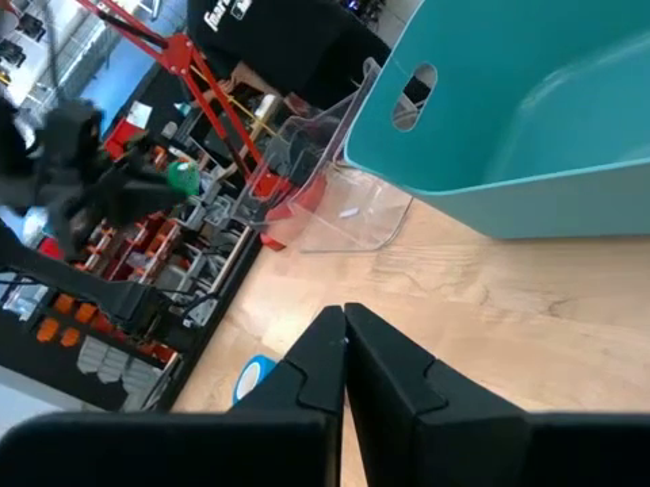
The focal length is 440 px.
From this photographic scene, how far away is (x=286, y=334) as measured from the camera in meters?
0.509

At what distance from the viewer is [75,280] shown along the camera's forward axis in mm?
655

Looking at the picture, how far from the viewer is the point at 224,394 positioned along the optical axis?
0.564 m

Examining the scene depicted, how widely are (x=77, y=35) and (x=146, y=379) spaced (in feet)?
11.150

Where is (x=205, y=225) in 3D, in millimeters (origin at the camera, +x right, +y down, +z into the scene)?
(-680, -103, 2440)

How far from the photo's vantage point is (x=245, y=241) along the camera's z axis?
830mm

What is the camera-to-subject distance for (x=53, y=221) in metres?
0.367

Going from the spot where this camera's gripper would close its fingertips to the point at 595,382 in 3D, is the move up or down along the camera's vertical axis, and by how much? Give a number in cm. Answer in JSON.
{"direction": "down", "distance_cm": 4.6}

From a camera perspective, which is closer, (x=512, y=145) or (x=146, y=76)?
(x=512, y=145)

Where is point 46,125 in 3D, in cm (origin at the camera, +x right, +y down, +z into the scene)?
(-26.3, -11.2, 39.6)

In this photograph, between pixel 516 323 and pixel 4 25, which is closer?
pixel 516 323

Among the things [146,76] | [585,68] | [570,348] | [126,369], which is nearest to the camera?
[570,348]

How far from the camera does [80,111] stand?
405mm

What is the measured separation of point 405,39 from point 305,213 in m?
0.331

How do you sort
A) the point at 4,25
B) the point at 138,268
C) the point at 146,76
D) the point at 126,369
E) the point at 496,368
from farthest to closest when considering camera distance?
1. the point at 146,76
2. the point at 126,369
3. the point at 138,268
4. the point at 4,25
5. the point at 496,368

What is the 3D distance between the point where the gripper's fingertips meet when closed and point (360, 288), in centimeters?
32.3

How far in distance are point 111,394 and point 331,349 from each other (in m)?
5.040

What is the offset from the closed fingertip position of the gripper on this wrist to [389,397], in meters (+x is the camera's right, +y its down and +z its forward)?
(0.006, 0.004, -0.041)

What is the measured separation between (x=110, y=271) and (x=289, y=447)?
103.23 inches

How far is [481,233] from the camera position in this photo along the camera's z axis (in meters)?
0.311

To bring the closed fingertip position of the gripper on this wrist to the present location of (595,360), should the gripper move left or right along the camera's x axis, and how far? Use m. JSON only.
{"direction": "right", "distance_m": 0.127}

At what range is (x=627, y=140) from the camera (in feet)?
0.893

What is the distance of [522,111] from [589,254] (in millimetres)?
157

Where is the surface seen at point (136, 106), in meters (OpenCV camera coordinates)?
(-1.907, -1.386, 4.294)

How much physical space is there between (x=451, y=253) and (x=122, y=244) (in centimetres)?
235.0

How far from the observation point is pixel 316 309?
484 mm

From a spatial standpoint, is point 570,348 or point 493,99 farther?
point 493,99
